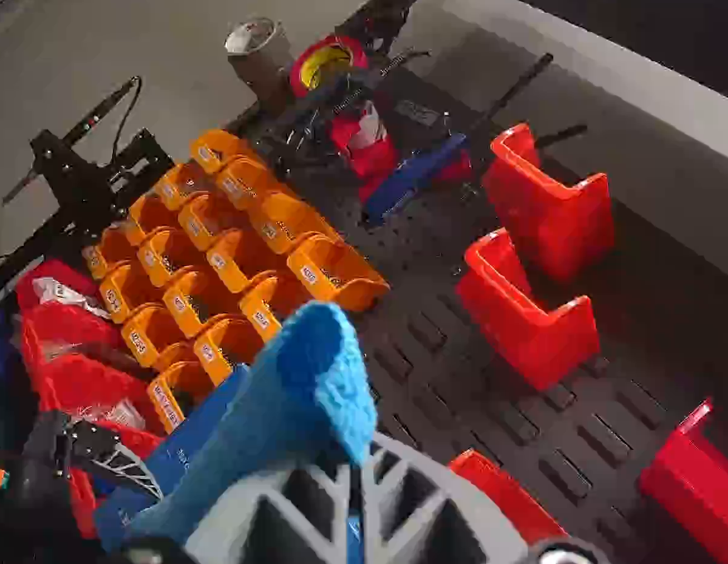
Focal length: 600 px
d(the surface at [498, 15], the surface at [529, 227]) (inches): 25.7
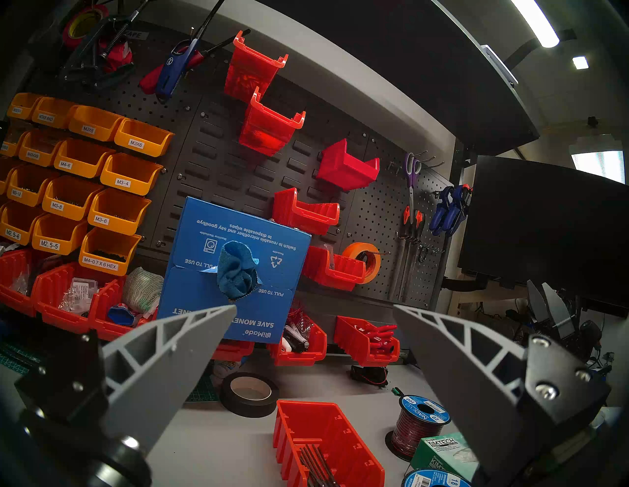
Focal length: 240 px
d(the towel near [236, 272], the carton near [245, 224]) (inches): 2.6
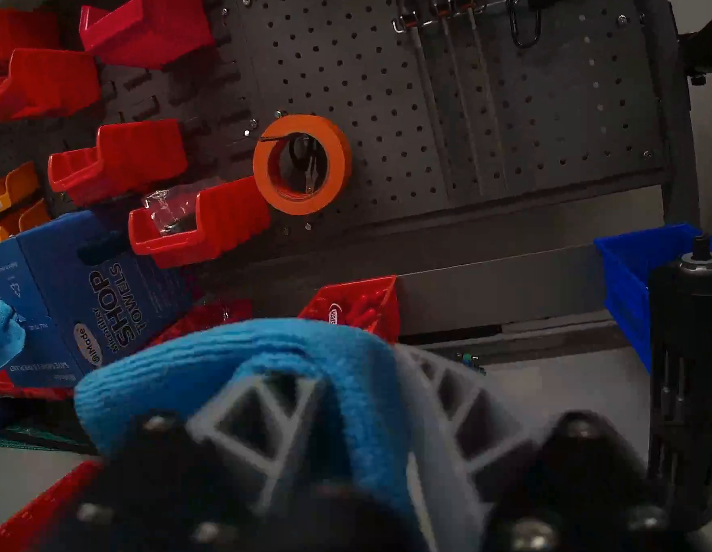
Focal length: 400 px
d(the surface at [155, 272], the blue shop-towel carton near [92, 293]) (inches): 4.0
